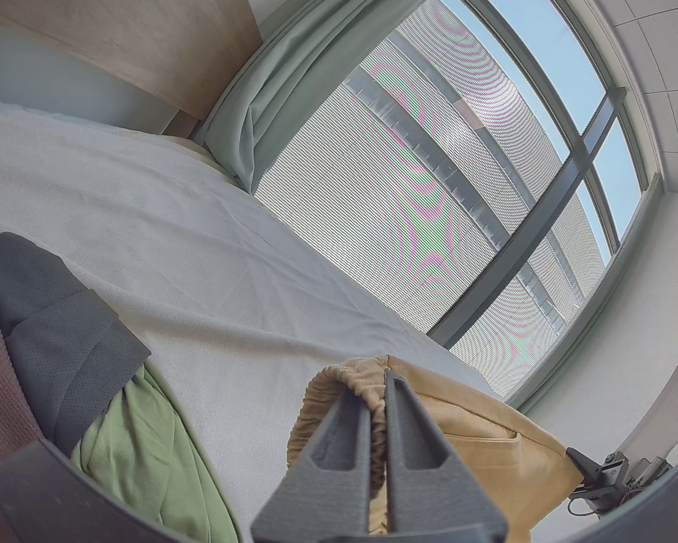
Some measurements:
In camera coordinates, point [407, 85] has a depth of 36.1 in.
From where the picture was taken, point [485, 278] is about 51.1 in away.
Along the camera's viewing axis, point [545, 400] is 53.7 in out.
